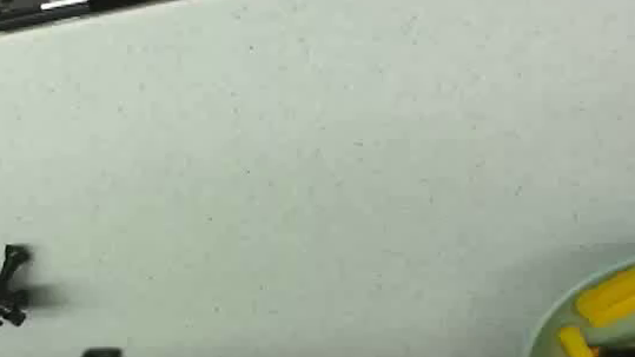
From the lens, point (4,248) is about 62 centimetres away.
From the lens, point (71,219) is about 61 centimetres away.
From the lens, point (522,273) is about 59 centimetres away.
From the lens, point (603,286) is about 58 centimetres away.
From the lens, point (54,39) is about 57 centimetres away.
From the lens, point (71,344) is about 64 centimetres away.
